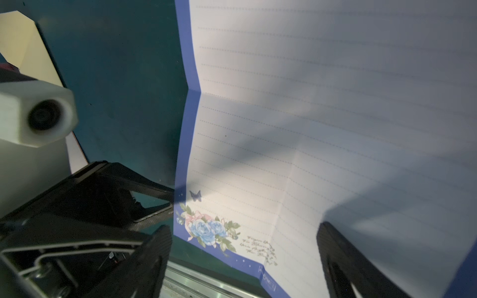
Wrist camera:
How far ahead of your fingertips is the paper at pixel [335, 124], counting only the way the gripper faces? 2.0 centimeters more.
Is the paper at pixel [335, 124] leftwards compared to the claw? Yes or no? No
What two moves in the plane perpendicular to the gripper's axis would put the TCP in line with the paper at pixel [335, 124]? The gripper should go 5.0 centimeters right and 5.5 centimeters up.
